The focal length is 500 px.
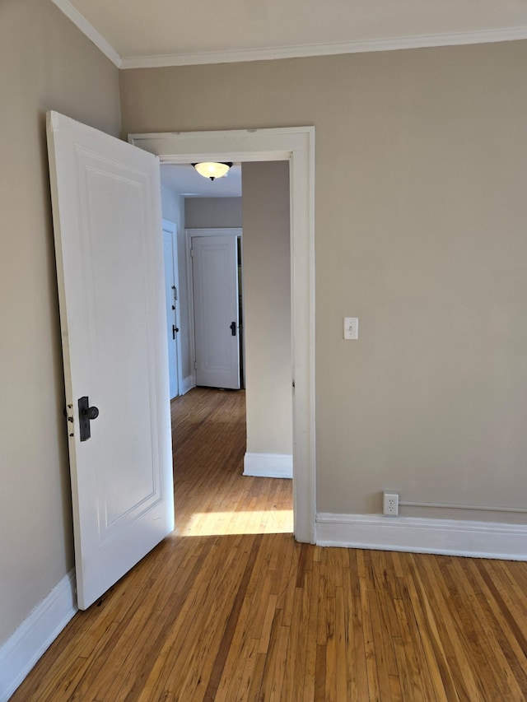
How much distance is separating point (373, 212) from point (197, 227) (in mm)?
4650

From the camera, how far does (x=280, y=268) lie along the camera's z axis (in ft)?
11.9

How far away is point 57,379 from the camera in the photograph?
82.4 inches

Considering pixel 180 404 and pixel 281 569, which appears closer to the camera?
pixel 281 569

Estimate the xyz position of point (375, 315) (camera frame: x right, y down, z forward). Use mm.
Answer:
(577, -183, 2572)

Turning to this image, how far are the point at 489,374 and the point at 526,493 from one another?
650 mm

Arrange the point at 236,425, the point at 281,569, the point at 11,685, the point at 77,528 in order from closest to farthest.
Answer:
1. the point at 11,685
2. the point at 77,528
3. the point at 281,569
4. the point at 236,425

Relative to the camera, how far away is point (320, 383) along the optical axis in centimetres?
266

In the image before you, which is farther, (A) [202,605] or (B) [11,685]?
(A) [202,605]

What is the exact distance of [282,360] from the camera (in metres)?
3.70

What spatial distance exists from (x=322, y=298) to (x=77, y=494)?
4.88 ft

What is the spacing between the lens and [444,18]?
219 centimetres

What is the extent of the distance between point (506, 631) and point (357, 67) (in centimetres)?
263

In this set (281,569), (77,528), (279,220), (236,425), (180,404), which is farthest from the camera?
(180,404)

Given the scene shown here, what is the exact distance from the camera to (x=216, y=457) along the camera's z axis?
4.21 meters

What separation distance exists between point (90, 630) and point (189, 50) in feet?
8.92

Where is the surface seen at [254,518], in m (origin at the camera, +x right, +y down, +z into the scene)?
(-0.06, 1.04, 3.08)

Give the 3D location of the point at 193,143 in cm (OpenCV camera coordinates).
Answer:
(-36, -107, 258)

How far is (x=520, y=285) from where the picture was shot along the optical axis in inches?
96.4

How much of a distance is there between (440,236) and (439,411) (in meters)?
0.90

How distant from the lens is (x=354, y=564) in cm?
257

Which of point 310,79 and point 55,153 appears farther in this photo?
point 310,79

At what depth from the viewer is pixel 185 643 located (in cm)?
202
